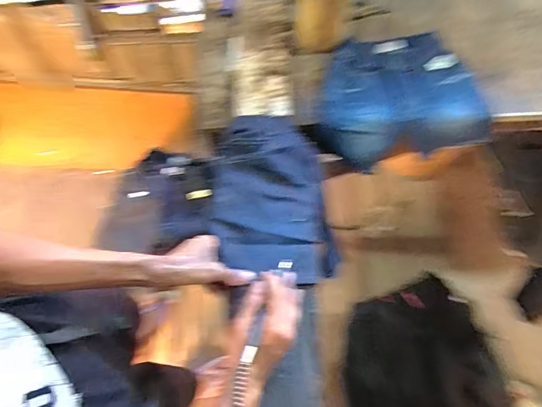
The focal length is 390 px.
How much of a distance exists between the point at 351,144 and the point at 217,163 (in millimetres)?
285

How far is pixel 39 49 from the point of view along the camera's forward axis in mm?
1681

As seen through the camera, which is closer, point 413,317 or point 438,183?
point 413,317

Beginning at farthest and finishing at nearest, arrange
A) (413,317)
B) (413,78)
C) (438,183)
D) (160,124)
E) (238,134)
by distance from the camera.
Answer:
(160,124) → (438,183) → (413,317) → (413,78) → (238,134)

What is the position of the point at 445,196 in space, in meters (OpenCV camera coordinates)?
(0.794, -0.030, 1.760)

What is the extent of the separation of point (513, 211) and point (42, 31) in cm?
210.7

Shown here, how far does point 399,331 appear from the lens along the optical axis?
4.439ft

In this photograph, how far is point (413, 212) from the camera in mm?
1812

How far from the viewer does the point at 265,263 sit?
62.8 cm

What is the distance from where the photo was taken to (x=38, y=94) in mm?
1884

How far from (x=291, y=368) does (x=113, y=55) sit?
150.0 centimetres

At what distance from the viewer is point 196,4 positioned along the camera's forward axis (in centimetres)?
138.4

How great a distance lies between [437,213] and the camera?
1788 millimetres

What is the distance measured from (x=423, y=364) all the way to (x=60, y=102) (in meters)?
2.00

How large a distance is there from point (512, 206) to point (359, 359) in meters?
0.94

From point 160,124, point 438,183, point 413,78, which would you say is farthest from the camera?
point 160,124

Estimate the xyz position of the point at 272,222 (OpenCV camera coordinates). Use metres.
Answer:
(0.003, 0.033, 0.654)

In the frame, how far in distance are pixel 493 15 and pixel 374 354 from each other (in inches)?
43.32

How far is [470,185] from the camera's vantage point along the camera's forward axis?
1.71m

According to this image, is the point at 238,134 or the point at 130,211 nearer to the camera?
the point at 238,134

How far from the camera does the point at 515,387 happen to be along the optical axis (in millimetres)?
1447

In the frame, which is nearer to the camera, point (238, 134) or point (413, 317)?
point (238, 134)

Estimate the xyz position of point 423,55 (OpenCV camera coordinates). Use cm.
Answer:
(31.4, -30.4, 79.7)
